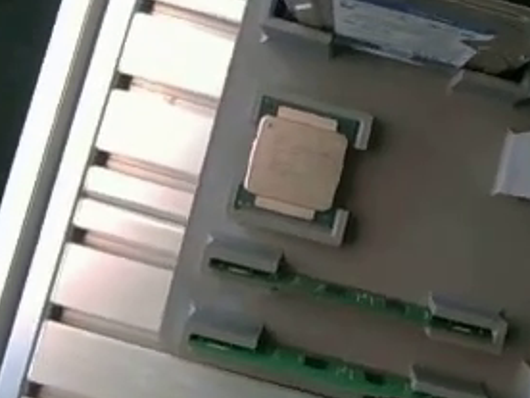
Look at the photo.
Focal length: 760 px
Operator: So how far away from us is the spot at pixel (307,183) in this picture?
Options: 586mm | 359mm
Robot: 359mm
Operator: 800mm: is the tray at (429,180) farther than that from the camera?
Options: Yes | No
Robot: No
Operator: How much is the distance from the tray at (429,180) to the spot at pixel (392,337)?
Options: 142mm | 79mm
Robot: 79mm
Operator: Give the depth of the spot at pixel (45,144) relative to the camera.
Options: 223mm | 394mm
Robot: 394mm
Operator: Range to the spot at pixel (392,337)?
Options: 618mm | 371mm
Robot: 371mm
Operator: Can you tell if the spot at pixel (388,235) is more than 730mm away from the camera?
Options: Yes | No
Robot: No
